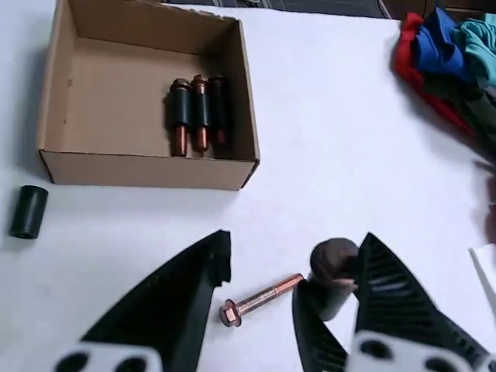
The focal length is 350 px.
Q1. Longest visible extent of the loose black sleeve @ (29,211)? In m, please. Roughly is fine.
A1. Roughly 0.04 m.

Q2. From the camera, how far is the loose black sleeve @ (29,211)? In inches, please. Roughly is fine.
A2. Roughly 9 in from the viewpoint.

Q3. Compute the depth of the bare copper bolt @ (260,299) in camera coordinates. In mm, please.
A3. Its depth is about 268 mm.

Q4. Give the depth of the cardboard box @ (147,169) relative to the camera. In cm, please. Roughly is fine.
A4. About 26 cm from the camera.

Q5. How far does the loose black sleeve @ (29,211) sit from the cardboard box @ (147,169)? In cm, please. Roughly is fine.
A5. Looks like 8 cm.

